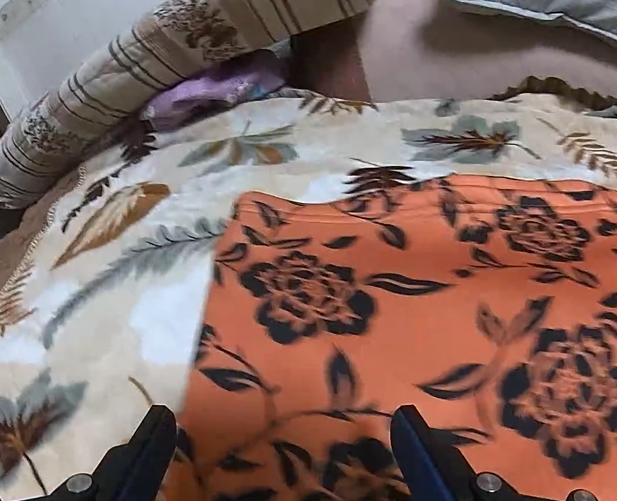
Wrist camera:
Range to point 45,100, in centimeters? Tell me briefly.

Seen from the camera, point 45,100 lies at a depth of 40.8 centimeters.

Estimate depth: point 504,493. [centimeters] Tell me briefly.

From the viewpoint of this photo, point 504,493 is 6.1 centimeters away.

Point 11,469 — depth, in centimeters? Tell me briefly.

Point 11,469 lies at roughly 14.8 centimeters from the camera.

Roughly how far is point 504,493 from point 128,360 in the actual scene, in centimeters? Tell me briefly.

The distance of point 504,493 from point 128,360 is about 23.4 centimeters.

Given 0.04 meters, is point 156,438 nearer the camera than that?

No

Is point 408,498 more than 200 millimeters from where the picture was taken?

No

